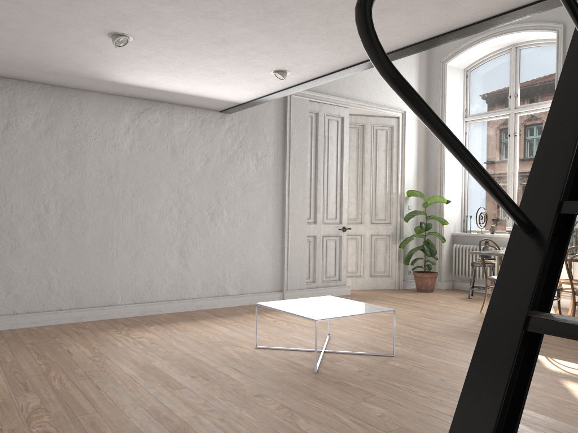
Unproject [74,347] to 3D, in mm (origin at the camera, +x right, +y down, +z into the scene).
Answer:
(-1847, 1087, 4305)

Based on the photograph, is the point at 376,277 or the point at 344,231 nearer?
the point at 344,231

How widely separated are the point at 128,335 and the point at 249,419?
2308 millimetres

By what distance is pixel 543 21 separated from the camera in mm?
6975

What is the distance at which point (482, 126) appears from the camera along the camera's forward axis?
326 inches

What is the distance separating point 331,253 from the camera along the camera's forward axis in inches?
292

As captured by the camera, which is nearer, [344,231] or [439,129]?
[439,129]

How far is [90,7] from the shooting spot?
3.18 m

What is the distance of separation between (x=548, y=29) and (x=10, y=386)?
751cm

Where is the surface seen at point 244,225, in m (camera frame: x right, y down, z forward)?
(-0.57, 0.06, 6.49)

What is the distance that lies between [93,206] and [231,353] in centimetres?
238

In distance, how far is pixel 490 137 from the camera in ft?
26.8

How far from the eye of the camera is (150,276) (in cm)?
577

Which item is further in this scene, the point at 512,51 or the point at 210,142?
the point at 512,51

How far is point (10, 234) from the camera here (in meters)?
4.94

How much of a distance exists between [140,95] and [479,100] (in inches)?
222

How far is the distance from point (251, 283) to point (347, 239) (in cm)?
211

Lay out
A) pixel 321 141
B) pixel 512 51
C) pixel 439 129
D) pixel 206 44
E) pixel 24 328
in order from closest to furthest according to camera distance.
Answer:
pixel 439 129 < pixel 206 44 < pixel 24 328 < pixel 321 141 < pixel 512 51

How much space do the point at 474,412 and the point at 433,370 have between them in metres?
3.11

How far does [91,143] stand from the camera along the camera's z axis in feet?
17.6

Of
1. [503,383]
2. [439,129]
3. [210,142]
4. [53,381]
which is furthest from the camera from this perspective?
[210,142]

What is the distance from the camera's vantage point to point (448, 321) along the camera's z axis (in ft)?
18.6

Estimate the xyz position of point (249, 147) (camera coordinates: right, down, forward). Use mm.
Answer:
(-518, -956, 6515)
